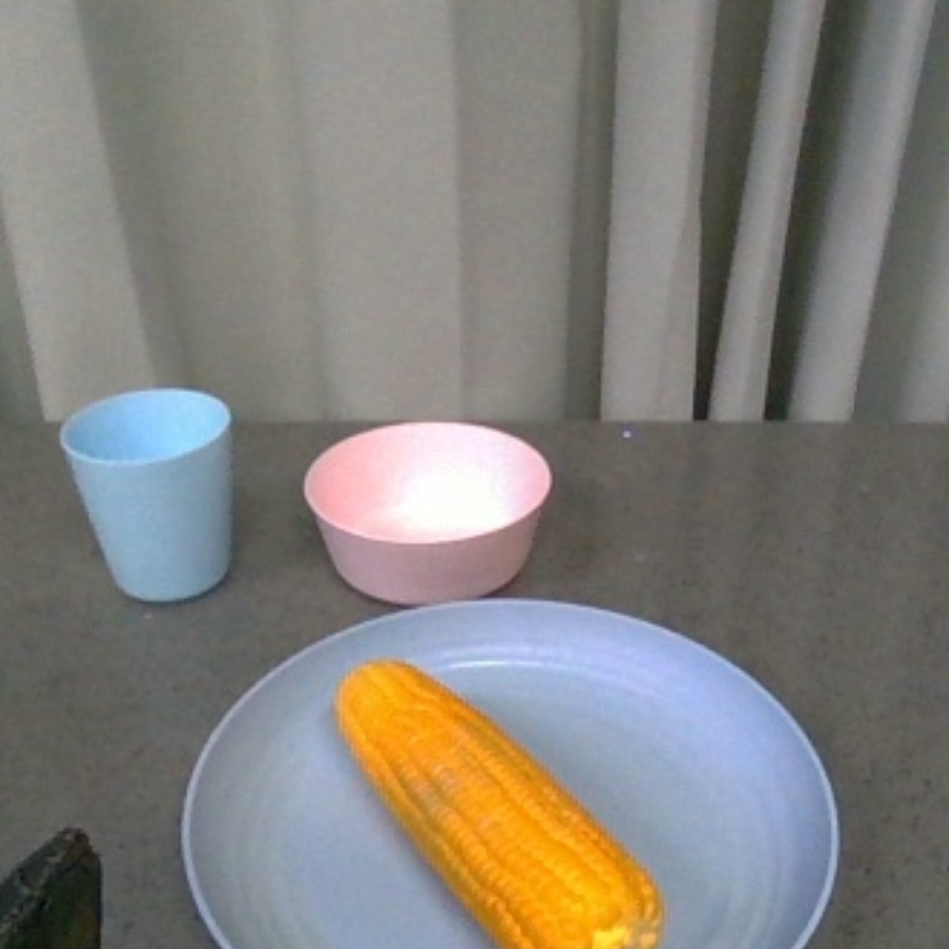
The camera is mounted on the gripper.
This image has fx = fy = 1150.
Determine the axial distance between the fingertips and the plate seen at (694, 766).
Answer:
Approx. 27.8 cm.
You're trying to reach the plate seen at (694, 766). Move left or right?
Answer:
Right, that's it.
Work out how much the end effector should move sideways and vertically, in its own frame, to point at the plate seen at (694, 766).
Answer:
Go 7.6 cm right and 20.9 cm down.
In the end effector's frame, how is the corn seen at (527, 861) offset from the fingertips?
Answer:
The gripper should go 0.7 cm right, 17.7 cm down and 19.0 cm forward.
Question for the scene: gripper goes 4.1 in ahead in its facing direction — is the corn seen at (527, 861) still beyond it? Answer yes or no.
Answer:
Yes.
